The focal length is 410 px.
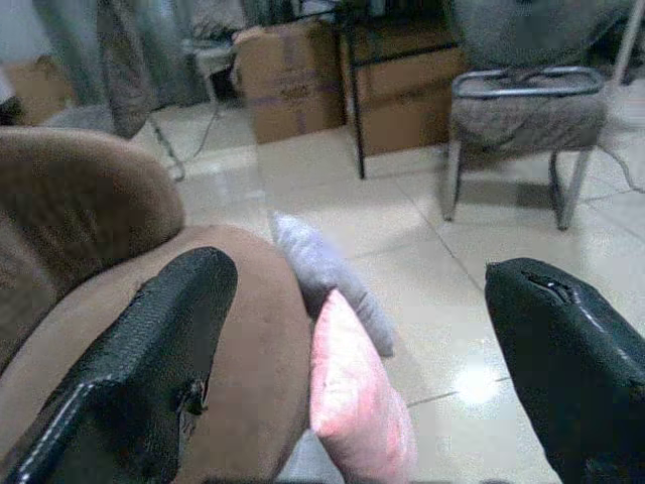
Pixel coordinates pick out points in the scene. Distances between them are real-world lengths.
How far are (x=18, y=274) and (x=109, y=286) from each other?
152 millimetres

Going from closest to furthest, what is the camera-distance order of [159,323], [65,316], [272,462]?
[159,323] → [272,462] → [65,316]

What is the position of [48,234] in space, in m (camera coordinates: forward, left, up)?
(0.810, 0.538, 0.018)

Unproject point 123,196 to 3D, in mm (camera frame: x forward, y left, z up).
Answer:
(856, 414, 98)

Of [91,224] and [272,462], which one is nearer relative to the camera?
[272,462]

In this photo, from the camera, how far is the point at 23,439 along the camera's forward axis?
64 millimetres

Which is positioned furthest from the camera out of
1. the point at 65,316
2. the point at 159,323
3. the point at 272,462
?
the point at 65,316

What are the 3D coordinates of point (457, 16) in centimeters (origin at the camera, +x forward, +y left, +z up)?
(121.4, -39.7, 67.1)

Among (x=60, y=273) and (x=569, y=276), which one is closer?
(x=569, y=276)

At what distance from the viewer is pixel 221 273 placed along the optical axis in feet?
0.32

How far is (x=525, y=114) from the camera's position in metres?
1.14

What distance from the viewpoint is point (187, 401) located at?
72 millimetres

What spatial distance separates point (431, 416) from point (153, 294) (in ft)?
3.13

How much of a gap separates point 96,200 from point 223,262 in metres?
0.86

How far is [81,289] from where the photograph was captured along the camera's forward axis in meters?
0.86

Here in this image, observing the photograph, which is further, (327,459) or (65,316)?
(65,316)

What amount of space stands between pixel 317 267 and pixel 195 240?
300 mm

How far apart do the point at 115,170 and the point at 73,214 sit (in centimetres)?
11.9

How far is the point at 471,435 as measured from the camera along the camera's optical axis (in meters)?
0.87

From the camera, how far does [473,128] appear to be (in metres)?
1.19

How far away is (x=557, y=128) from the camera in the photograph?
1.13 metres

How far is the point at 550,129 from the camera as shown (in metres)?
1.13

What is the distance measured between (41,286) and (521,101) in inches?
49.70
